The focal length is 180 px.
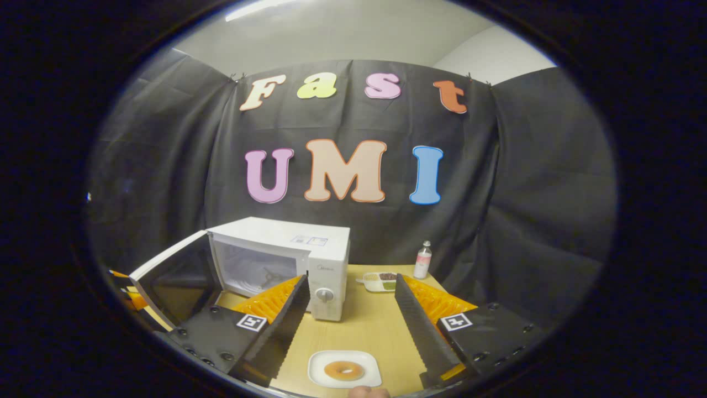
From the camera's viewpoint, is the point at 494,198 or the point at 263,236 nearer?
the point at 263,236

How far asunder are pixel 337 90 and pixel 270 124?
0.396 meters

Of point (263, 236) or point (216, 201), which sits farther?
point (216, 201)

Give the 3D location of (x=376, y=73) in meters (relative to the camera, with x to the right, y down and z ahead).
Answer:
(0.120, -0.803, 0.726)

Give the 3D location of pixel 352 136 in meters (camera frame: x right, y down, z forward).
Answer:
(-0.011, -0.343, 0.757)

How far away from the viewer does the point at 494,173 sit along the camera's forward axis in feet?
2.372

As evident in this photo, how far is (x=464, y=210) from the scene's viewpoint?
791 mm

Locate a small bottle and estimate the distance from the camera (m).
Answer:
(422, 260), 0.648 m

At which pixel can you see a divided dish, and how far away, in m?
[379, 281], 0.611 m

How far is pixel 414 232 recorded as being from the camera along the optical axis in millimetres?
801

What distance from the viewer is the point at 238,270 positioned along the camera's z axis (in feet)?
1.461

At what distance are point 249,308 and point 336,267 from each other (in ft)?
0.958

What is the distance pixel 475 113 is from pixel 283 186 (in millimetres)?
1145

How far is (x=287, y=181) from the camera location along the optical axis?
2.581 ft

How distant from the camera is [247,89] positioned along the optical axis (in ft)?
2.469

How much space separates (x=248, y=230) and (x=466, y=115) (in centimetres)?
116.9

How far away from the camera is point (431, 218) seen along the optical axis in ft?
2.599

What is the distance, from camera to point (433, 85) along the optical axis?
27.99 inches
